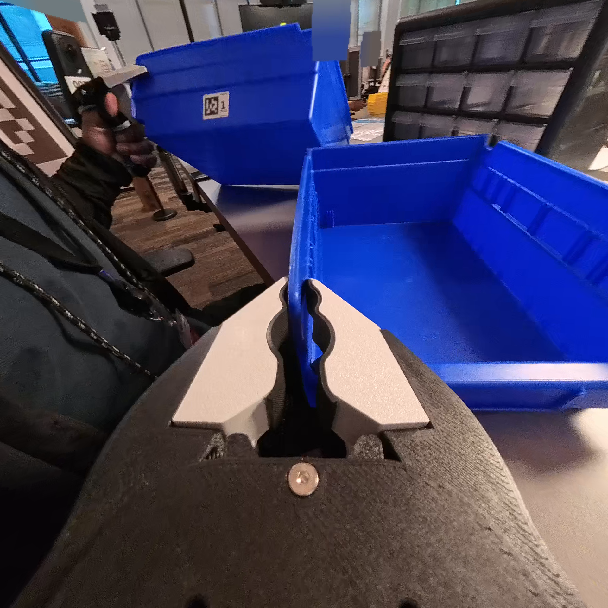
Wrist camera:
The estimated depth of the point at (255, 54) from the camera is 0.31 meters.
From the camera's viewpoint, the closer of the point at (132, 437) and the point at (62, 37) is the point at (132, 437).
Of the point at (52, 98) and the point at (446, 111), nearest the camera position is the point at (446, 111).
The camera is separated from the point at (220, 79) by 0.33 meters.
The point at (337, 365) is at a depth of 0.08 meters.
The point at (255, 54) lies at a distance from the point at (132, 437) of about 0.42 meters.
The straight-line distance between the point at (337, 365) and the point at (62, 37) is 0.63 meters.
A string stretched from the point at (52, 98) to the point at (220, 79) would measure 5.12 meters.
